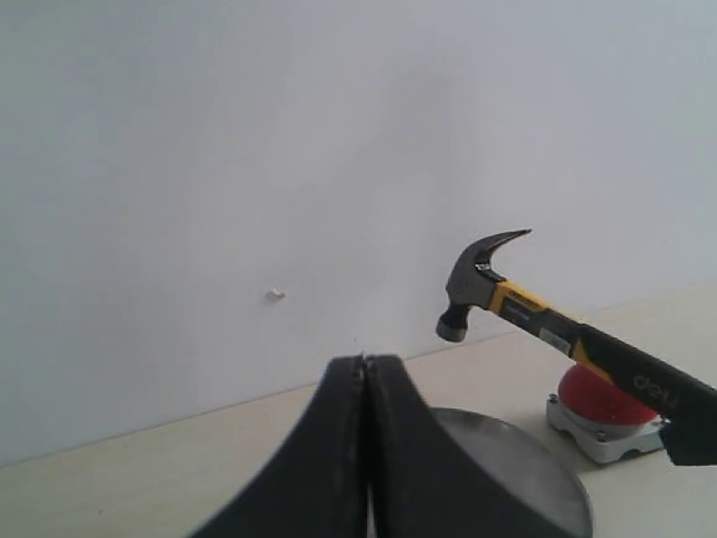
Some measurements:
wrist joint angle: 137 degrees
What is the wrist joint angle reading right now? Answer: The wrist joint angle reads 137 degrees.
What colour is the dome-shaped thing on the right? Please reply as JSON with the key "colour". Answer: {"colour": "red"}
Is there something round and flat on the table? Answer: Yes, there is.
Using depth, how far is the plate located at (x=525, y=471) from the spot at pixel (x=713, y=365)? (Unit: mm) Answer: 297 millimetres
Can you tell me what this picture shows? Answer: A claw hammer is held above a pale tabletop with a round grey plate-like object and a dome on a light base, in front of a plain wall, with dark gripper fingers in the foreground.
